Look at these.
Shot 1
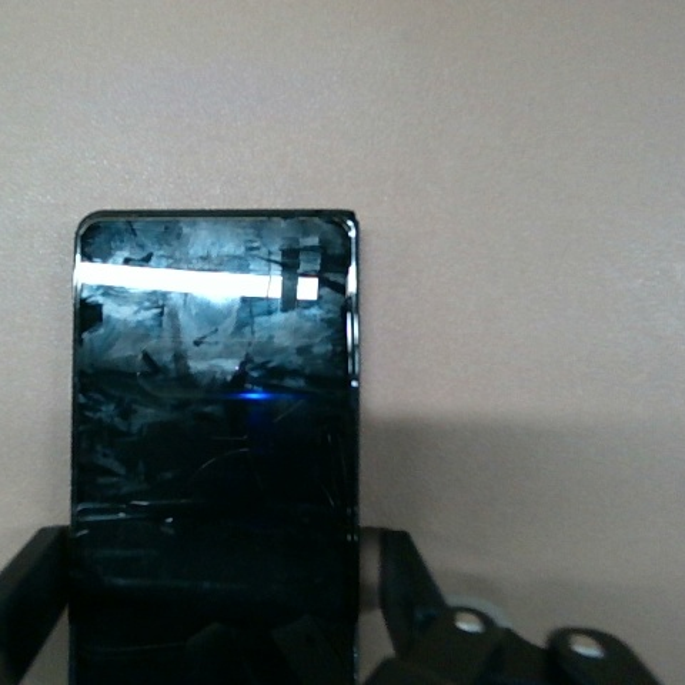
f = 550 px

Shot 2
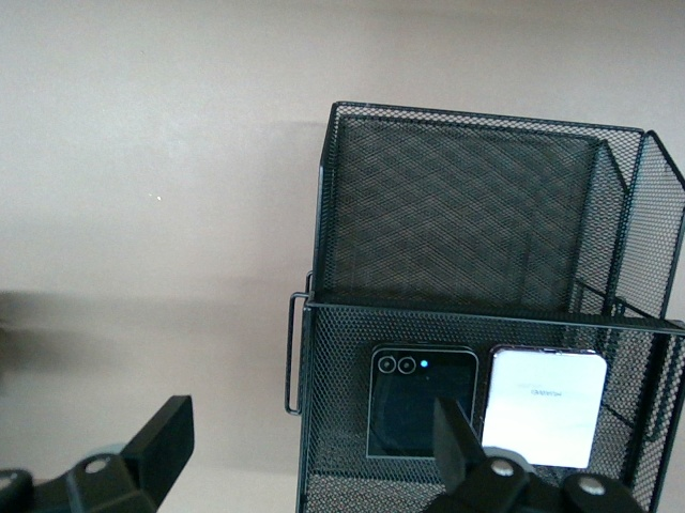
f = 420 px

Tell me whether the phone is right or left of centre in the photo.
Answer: right
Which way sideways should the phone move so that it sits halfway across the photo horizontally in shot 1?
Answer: right
